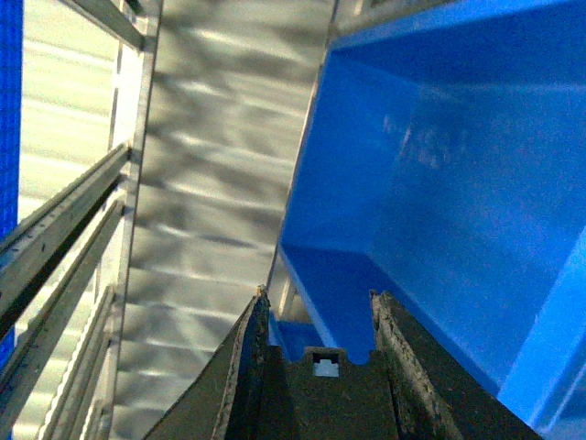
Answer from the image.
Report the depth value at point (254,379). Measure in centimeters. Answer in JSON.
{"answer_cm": 7.0}
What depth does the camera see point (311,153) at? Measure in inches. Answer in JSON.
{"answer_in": 21.2}
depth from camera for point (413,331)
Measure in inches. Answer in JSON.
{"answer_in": 3.0}
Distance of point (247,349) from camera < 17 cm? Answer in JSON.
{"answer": true}
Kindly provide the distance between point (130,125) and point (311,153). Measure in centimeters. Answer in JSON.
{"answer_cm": 51.1}
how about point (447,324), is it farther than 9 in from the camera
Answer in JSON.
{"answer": true}
